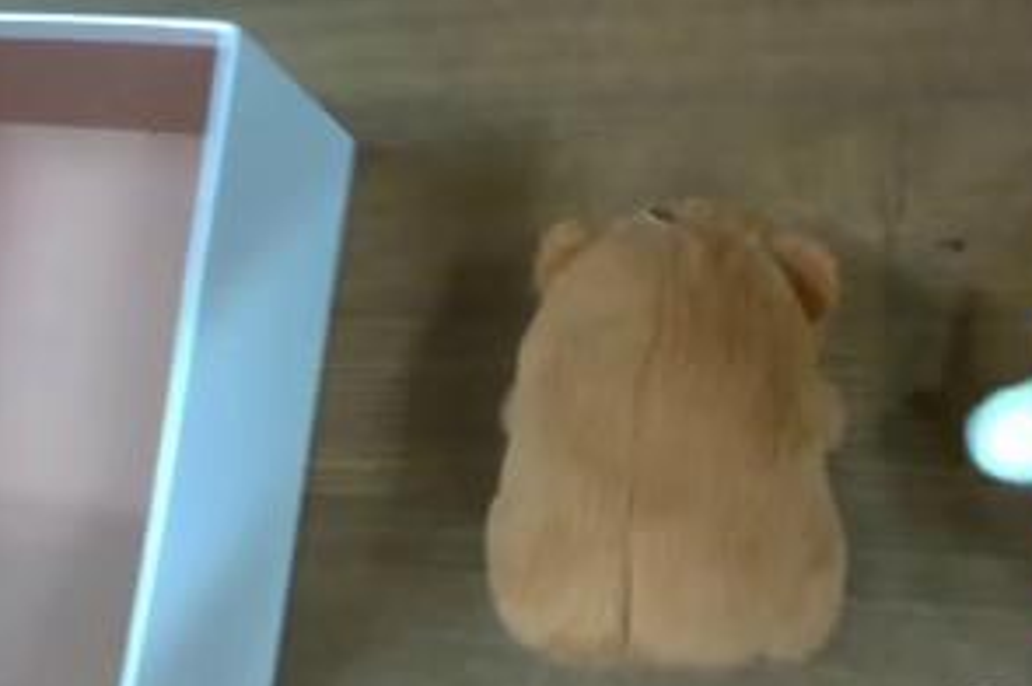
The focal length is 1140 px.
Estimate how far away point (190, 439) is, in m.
0.254
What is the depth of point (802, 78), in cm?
31.3
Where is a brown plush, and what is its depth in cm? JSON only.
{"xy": [662, 519], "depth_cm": 22.5}
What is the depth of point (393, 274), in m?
0.335
